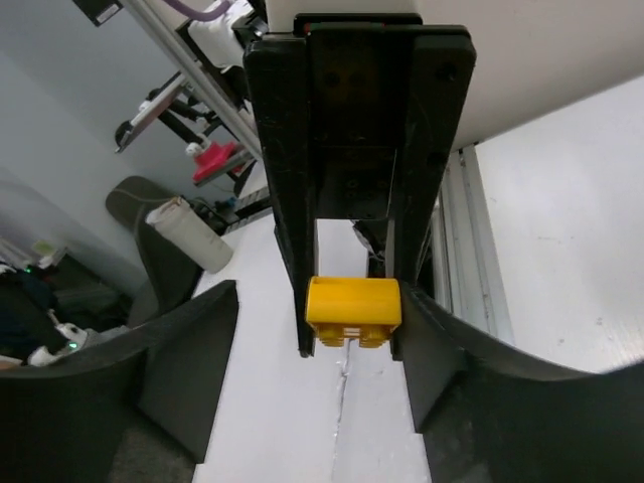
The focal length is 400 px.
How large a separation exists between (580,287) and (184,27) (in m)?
0.528

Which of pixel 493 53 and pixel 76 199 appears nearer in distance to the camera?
pixel 493 53

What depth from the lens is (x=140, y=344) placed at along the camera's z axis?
0.085 meters

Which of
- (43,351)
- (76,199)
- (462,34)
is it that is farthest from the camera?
(76,199)

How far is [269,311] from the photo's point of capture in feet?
2.353

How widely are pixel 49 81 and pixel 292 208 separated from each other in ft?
8.489

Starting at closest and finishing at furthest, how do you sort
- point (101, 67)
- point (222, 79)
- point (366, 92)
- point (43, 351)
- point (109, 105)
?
point (366, 92)
point (222, 79)
point (43, 351)
point (101, 67)
point (109, 105)

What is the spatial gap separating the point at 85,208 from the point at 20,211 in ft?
1.332

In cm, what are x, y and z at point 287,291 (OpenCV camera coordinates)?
(-8.0, 9.7, 72.8)

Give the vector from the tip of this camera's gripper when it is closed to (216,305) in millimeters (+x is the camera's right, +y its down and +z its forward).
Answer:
(-29, 1, -29)

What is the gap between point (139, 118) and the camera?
87.3cm

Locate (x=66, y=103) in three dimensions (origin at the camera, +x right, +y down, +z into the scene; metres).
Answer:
(-1.477, -0.758, 2.183)

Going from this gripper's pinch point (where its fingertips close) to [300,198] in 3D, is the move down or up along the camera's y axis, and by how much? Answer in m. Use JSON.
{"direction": "up", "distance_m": 0.035}

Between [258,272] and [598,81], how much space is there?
0.707 metres

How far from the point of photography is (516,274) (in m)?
0.481

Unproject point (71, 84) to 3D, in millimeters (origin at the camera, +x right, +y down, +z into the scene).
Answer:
(-1392, -832, 2098)

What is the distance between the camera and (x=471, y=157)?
0.690 m

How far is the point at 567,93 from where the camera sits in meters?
0.668

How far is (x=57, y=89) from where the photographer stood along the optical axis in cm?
212.6

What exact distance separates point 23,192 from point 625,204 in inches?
113.97

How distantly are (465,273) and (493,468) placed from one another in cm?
49.1

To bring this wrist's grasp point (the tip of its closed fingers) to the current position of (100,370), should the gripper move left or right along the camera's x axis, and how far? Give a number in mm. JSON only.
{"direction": "left", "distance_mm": 33}

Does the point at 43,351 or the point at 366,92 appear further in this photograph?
the point at 43,351

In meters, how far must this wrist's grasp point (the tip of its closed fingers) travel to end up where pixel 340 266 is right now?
0.543

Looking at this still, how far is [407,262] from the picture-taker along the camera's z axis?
0.513 feet

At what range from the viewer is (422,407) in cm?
10.5
